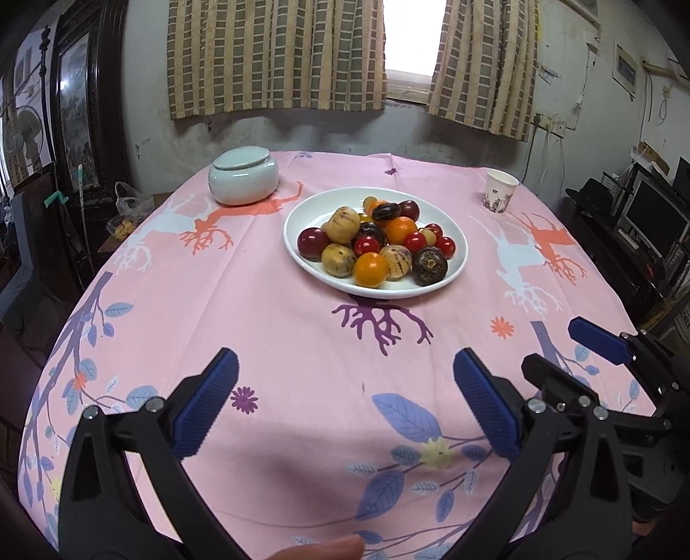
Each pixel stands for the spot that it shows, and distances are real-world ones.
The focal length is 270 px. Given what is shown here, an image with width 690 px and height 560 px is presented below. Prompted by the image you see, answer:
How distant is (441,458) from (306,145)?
1149 millimetres

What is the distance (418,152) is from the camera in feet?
3.42

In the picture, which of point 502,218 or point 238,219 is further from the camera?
point 502,218

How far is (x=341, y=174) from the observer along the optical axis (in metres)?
0.55

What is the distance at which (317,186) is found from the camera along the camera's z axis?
0.49 m

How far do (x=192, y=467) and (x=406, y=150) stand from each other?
47.19 inches

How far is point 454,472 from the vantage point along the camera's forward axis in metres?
0.16

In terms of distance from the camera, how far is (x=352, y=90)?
79.1 centimetres

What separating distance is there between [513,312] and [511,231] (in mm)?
213

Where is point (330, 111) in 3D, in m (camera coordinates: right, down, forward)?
(-0.060, -0.665, 0.939)

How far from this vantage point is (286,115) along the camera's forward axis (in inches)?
37.34

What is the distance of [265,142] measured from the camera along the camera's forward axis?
1022 mm

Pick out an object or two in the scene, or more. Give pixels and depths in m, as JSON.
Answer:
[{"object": "white plate", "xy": [458, 258], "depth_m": 0.335}, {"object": "pale green lidded jar", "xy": [243, 174], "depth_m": 0.412}, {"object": "paper cup", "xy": [499, 190], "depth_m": 0.438}]

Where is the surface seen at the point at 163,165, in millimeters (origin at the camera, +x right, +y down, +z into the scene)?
(-935, -557, 1046)

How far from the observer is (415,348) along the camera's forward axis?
0.847 feet

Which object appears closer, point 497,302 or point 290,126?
point 497,302

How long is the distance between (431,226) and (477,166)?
945 millimetres

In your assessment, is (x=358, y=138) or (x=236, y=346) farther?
(x=358, y=138)
